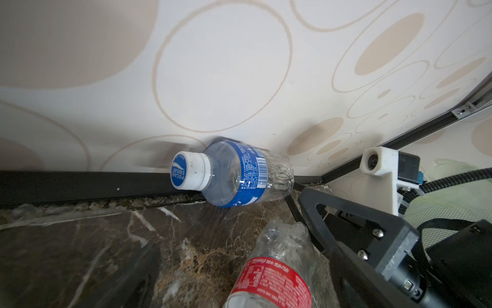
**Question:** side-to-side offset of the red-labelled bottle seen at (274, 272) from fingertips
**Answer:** 2.5 cm to the right.

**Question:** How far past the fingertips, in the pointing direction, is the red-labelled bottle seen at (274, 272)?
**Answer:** It's 1.8 cm.

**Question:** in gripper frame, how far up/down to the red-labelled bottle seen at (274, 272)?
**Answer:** It's 4.7 cm down in the gripper's frame.

